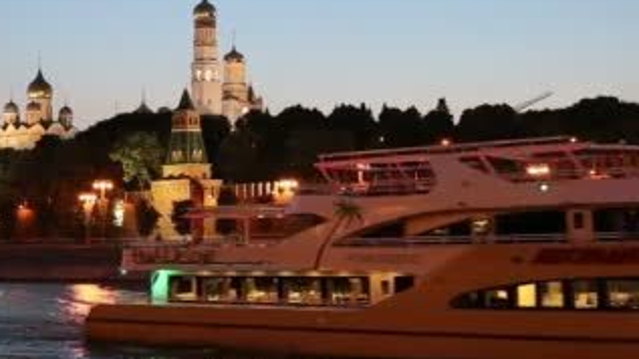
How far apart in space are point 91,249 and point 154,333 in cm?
4777

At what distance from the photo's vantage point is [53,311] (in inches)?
1796

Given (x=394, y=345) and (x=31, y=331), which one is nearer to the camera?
(x=394, y=345)

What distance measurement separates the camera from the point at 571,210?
26.5 meters

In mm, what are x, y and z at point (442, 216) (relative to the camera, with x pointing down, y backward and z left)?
(870, -27686, -2870)

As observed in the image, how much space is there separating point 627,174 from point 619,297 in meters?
3.03

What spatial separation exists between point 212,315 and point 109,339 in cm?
347

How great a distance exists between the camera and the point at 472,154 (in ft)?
90.2

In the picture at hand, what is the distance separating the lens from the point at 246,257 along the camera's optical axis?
30066 millimetres

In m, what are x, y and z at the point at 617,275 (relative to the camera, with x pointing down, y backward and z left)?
(1.99, -24.96, -6.21)

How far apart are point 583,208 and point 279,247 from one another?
760 centimetres

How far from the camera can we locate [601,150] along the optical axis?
88.6 feet

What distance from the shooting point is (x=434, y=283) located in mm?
26446

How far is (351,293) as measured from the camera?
2862 cm

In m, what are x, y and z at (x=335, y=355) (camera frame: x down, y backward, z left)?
(4.16, -27.80, -0.37)

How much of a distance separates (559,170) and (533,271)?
3.29m

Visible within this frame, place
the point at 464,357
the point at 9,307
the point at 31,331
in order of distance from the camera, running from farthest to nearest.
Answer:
the point at 9,307 → the point at 31,331 → the point at 464,357

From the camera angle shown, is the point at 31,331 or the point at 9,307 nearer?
the point at 31,331

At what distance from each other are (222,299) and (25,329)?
9990 millimetres

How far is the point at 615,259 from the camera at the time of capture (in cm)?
2504

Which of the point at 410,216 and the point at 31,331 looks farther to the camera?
the point at 31,331

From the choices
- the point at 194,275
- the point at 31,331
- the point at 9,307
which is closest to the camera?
the point at 194,275

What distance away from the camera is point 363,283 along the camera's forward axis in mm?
28509
